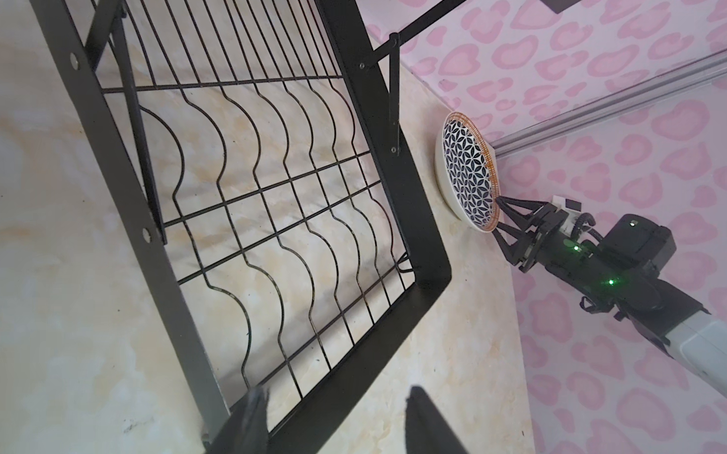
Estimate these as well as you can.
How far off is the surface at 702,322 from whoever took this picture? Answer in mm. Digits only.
408
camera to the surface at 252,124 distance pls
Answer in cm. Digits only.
27.9
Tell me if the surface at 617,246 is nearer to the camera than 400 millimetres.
nope
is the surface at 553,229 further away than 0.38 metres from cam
yep
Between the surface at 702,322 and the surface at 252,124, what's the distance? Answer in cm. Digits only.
52.4
